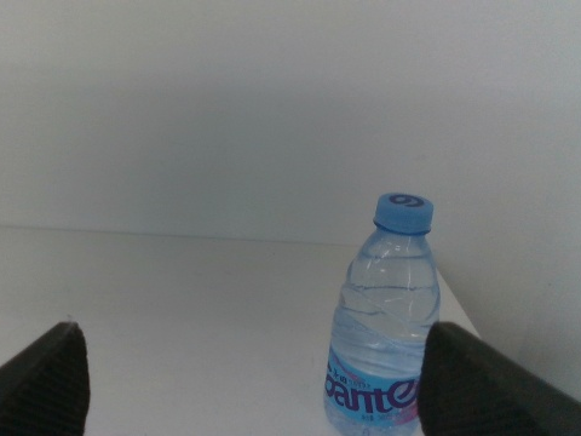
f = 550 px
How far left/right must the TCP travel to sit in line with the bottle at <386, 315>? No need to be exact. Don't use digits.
eighty-eight millimetres to the right
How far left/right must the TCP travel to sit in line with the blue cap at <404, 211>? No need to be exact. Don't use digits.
ninety-three millimetres to the right
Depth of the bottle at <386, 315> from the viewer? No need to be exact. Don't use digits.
three hundred twenty-five millimetres
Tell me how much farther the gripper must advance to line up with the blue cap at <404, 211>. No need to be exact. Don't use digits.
one hundred ninety-one millimetres
